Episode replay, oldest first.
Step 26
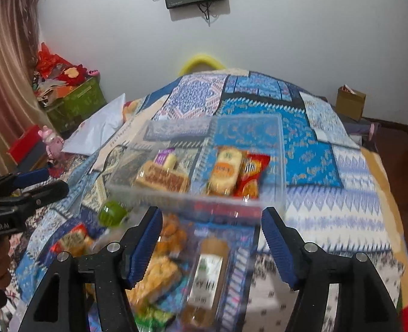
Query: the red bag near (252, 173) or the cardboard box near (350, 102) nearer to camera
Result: The red bag.
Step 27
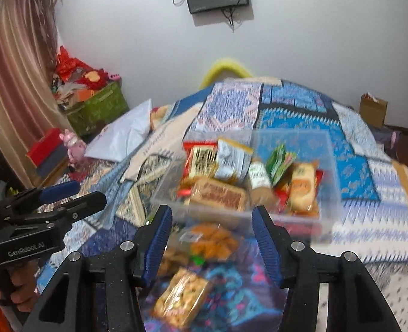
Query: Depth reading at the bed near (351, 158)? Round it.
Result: Around 28 cm.
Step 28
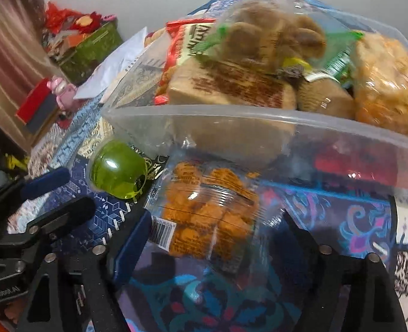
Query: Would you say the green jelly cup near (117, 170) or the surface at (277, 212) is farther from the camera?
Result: The green jelly cup near (117, 170).
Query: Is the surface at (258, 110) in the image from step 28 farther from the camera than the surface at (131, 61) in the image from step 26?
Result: Nope.
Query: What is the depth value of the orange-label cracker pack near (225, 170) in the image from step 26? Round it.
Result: Around 25 cm.
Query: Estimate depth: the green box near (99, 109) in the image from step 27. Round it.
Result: Around 131 cm.
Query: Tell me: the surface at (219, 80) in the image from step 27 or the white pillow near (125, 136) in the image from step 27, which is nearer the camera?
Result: The white pillow near (125, 136) in the image from step 27.
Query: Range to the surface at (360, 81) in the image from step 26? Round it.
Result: Around 95 cm.
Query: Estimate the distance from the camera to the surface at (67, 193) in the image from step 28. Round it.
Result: Around 18 cm.
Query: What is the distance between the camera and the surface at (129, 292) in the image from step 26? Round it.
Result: Around 16 cm.
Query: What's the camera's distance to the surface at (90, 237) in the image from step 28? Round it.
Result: Around 14 cm.
